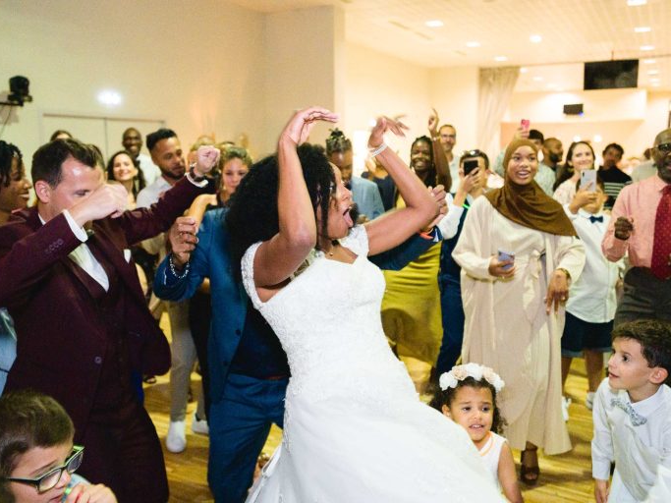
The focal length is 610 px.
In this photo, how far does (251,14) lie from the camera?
30.2 ft

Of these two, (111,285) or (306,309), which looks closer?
(306,309)

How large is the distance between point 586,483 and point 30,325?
2.82 metres

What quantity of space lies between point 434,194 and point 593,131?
68.4ft

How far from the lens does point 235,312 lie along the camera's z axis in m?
2.23

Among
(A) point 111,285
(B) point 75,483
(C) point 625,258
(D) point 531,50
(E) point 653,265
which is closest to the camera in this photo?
(B) point 75,483

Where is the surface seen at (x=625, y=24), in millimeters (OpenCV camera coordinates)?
(4868, -3822, 10412)

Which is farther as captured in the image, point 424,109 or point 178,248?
point 424,109

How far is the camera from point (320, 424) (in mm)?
1591

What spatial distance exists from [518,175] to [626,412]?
53.1 inches

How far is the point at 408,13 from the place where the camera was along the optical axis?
31.2 feet

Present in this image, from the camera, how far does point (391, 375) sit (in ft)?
5.58

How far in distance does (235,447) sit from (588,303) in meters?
2.85

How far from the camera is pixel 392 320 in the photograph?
4449mm

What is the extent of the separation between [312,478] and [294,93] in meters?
8.29

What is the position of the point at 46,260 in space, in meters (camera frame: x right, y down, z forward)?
(-0.76, 0.02, 1.60)

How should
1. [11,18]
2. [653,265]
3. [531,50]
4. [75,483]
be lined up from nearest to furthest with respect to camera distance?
[75,483] < [653,265] < [11,18] < [531,50]

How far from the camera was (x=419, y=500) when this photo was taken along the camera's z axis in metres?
1.43

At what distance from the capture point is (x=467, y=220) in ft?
11.4

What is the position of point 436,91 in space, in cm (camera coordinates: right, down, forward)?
(251, -396, 1529)

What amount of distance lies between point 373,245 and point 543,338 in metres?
1.60

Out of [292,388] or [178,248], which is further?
[178,248]

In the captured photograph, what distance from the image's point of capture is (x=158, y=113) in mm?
7748
